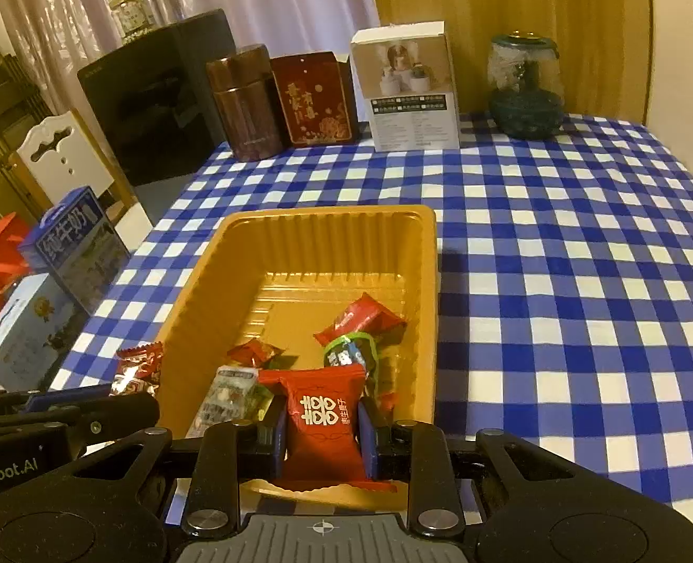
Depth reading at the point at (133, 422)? Somewhere near 14.4cm.
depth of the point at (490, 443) The camera is 8.1cm from the point at (490, 443).
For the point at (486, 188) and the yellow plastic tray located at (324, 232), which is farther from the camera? I think the point at (486, 188).
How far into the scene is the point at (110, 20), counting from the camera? Around 121.1cm.
